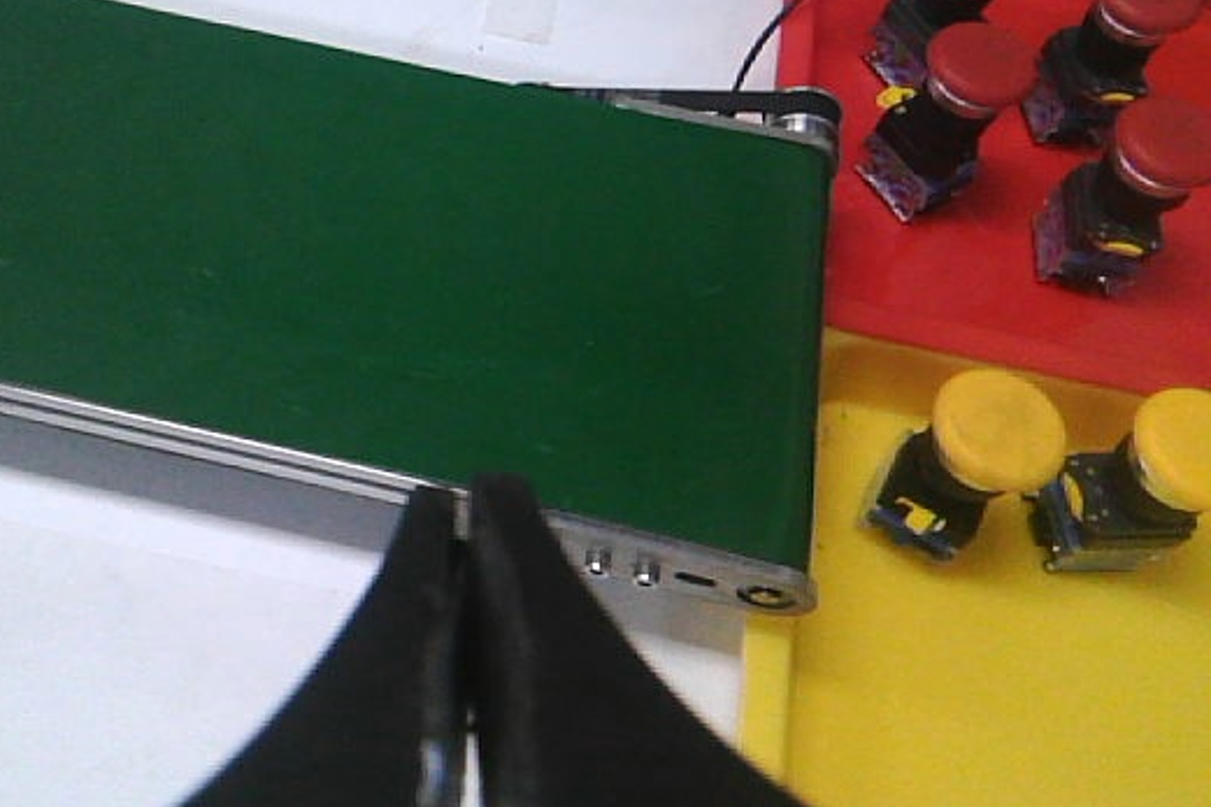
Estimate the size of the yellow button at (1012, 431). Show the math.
Actual size ≈ 3.6 cm
Opposite edges: (935, 431), (1063, 431)
Size in pixels = 1063 - 935 = 128 px
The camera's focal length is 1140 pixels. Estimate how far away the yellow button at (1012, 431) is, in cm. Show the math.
Distance = focal length * actual size / size in pixels = 1140 * 3.6 / 128 = 32.1 cm
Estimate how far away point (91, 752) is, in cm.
34.3
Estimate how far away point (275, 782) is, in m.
0.066
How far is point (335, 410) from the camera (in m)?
0.331
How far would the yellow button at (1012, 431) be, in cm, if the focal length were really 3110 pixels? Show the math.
Distance = focal length * actual size / size in pixels = 3110 * 3.6 / 128 = 87.5 cm
